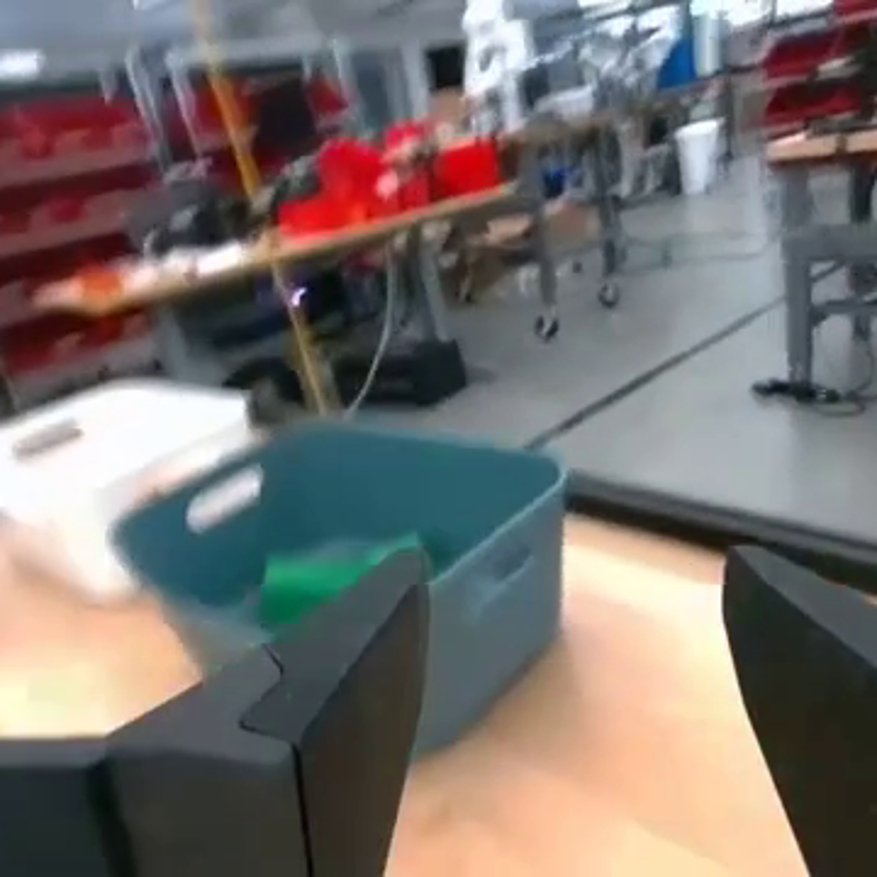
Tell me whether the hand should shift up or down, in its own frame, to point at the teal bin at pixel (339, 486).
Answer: down
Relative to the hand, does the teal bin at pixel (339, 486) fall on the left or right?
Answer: left
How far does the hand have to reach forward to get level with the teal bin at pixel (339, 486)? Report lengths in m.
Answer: 0.325 meters
